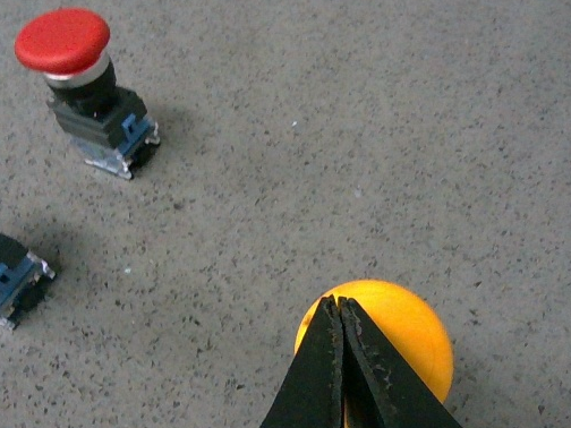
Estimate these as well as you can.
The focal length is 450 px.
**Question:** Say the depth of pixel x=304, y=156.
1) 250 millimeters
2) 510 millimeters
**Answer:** 1

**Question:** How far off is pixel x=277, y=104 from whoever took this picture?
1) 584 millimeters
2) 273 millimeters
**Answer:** 2

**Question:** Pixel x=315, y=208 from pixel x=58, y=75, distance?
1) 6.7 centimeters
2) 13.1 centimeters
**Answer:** 2

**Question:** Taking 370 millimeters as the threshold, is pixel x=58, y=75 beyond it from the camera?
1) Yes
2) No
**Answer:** 2

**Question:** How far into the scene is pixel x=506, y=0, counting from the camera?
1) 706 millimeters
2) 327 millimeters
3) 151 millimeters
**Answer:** 2

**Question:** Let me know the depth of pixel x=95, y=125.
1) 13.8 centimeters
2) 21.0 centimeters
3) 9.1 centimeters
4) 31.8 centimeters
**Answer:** 2

